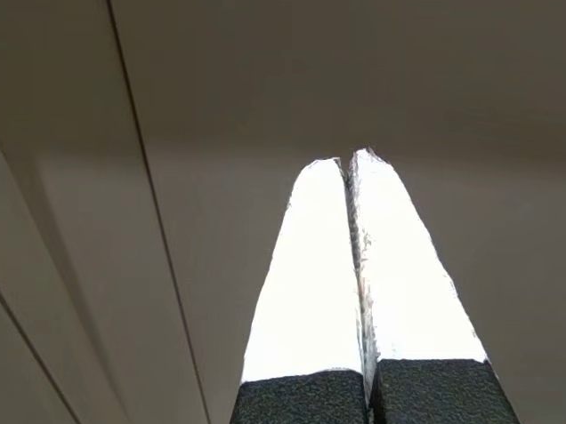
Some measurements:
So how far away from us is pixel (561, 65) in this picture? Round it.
23 centimetres
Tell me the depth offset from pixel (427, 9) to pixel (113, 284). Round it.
15 centimetres
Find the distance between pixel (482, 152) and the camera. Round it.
27 centimetres
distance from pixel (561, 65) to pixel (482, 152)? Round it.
5 centimetres
